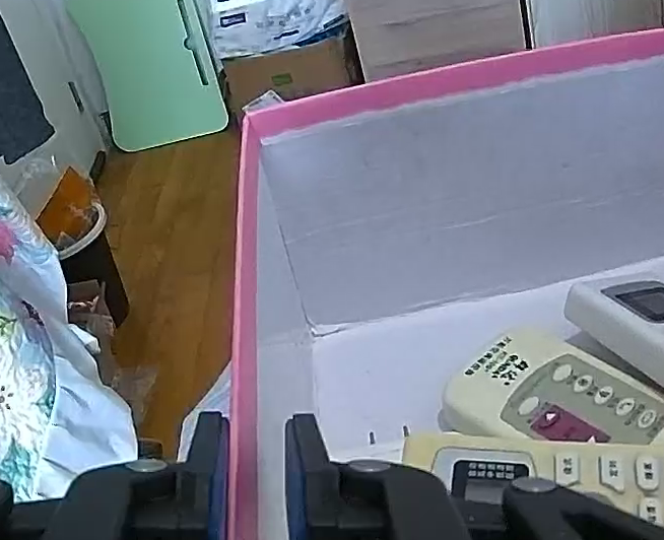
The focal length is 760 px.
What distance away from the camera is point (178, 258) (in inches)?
72.21

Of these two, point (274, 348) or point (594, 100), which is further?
point (594, 100)

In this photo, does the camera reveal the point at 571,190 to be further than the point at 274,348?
Yes

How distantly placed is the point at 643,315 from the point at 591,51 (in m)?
0.101

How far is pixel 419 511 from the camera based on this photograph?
8.7 centimetres

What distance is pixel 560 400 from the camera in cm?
25.9

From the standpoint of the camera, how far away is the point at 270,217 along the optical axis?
281 mm

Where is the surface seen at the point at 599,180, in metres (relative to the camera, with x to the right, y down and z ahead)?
(0.114, -0.037, 0.305)

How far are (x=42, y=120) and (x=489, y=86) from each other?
0.631m

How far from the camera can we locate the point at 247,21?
201.2cm

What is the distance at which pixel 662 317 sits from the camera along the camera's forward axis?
10.29 inches

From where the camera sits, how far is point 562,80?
27.9cm

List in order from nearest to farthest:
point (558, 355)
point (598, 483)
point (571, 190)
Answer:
point (598, 483)
point (558, 355)
point (571, 190)

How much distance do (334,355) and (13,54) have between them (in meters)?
0.601

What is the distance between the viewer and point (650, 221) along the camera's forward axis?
0.319m

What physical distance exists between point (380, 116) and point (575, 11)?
180.8 cm

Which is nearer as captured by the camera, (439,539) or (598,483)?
(439,539)

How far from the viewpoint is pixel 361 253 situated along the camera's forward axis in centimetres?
31.8

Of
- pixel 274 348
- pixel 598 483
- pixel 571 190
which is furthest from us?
pixel 571 190

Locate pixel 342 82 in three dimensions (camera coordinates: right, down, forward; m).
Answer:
(0.035, -0.531, 2.113)

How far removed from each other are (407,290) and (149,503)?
0.243 meters

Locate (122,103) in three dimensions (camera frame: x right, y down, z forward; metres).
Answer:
(-0.673, -0.543, 2.349)

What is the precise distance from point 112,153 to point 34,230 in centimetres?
143.2
